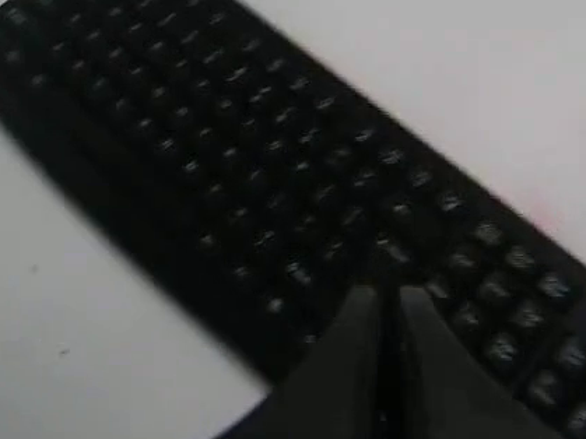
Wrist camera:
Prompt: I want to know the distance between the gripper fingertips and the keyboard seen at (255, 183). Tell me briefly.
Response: About 24.1 cm.

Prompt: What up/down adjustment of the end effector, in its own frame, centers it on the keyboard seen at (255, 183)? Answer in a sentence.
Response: Move 5.0 cm down.

